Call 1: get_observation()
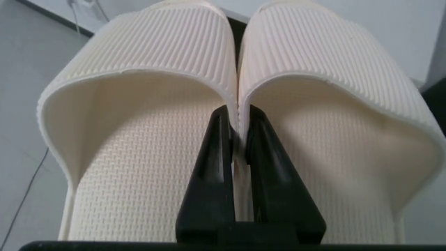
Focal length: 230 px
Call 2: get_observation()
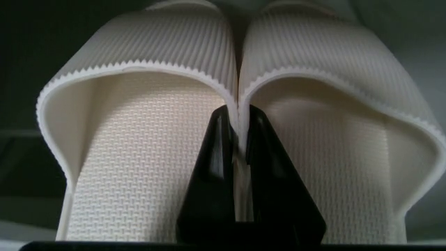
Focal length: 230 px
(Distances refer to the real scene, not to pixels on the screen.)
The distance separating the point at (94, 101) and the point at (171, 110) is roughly 0.052m.
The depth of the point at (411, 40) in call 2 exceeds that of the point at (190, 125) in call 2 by 0.030m.
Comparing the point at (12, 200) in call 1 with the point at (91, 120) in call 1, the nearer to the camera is the point at (91, 120) in call 1.
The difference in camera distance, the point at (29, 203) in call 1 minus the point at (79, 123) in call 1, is 0.941m.
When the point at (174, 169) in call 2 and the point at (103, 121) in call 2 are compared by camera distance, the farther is the point at (103, 121) in call 2.
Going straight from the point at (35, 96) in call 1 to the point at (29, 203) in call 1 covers 0.613m.
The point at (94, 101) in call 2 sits 0.144m from the camera.
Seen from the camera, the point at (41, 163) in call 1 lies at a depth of 1.172m.
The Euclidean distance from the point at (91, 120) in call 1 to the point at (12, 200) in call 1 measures 1.354m.
